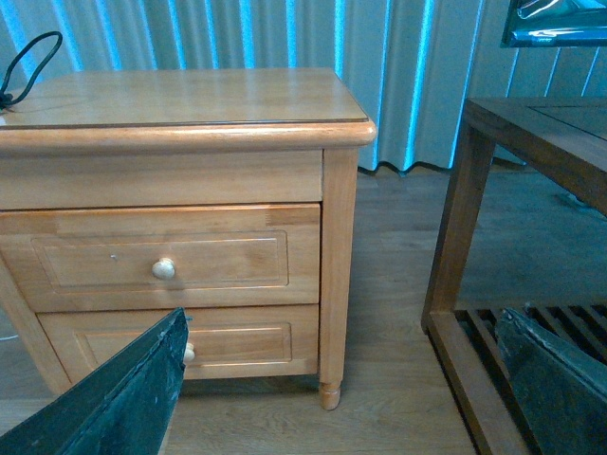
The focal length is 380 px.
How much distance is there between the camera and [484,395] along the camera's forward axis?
60.7cm

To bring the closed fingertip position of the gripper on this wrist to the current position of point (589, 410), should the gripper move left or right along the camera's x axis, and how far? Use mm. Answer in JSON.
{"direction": "right", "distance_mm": 46}

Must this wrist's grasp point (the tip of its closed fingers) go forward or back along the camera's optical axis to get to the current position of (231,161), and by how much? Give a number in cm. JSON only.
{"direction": "forward", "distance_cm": 29.0}

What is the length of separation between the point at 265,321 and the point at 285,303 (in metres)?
0.044

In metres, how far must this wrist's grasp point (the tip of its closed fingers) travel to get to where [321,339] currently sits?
0.458

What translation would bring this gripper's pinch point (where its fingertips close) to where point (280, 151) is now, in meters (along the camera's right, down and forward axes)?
(-0.032, -0.105, 0.286)

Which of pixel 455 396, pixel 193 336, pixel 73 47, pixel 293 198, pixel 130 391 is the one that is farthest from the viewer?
pixel 73 47

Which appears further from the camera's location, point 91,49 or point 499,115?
point 91,49

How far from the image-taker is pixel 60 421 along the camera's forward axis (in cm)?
6.1

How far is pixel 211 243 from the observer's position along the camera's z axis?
440 mm

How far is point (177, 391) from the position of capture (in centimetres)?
9.2

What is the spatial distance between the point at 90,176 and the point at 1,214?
117 millimetres

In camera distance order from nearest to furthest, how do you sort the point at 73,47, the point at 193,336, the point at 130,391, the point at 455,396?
the point at 130,391
the point at 193,336
the point at 455,396
the point at 73,47

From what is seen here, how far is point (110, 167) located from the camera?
1.272 ft

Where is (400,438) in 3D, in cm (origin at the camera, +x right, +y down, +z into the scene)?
(15.6, 33.4, 60.4)

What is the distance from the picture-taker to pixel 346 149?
1.271ft

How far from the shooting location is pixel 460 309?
77.2 cm

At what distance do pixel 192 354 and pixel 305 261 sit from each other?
21.5cm

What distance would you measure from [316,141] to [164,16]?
3.843 ft

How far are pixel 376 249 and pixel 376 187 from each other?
17.09 inches

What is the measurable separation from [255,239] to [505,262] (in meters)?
0.827

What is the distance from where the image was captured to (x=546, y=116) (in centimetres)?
48.5

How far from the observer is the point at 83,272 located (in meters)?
0.454

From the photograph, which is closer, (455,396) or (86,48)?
(455,396)

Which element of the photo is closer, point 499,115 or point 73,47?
point 499,115

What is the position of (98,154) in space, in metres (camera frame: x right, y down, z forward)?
(-0.207, -0.078, 0.376)

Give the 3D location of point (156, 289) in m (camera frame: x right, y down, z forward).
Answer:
(-0.186, 0.072, 0.473)
